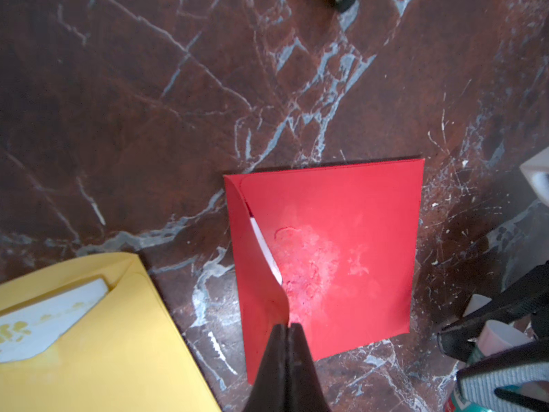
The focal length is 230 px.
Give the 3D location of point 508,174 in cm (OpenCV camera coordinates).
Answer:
(15.6, -1.9, 14.5)

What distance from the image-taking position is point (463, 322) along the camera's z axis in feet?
0.449

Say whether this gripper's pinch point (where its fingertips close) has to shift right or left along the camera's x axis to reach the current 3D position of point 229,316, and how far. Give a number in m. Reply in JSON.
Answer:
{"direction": "left", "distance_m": 0.030}

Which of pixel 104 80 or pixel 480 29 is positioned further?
pixel 480 29

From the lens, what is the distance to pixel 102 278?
0.345ft

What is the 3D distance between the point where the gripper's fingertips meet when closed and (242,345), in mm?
48

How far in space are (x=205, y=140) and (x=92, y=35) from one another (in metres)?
0.051

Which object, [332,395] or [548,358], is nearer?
[548,358]

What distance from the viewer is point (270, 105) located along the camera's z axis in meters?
0.107

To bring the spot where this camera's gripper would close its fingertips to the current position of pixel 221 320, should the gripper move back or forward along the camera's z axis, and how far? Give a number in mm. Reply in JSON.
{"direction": "forward", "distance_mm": 30}

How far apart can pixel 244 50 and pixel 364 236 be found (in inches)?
4.15

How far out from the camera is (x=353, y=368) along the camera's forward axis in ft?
0.499

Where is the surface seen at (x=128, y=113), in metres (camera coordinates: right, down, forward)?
(-0.059, -0.035, 0.097)

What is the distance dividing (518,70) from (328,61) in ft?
0.404

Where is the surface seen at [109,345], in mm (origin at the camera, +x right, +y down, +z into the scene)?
(-76, 61, 113)

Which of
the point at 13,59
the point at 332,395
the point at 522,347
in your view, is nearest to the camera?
the point at 13,59

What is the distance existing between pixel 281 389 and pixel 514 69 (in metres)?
0.198

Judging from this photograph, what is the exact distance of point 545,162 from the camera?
105 mm

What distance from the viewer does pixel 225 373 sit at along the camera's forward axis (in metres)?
0.132

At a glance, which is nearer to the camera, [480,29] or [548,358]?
[548,358]

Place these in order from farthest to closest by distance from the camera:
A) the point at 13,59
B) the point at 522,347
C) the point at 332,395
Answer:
1. the point at 332,395
2. the point at 522,347
3. the point at 13,59

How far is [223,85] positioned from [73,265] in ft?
0.310

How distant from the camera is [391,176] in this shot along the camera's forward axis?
125 mm

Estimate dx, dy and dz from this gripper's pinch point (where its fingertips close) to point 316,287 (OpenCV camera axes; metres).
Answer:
(0.018, -0.008, 0.033)

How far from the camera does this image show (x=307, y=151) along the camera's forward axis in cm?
11.4

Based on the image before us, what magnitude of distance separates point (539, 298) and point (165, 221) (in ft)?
0.687

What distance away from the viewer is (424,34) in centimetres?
11.3
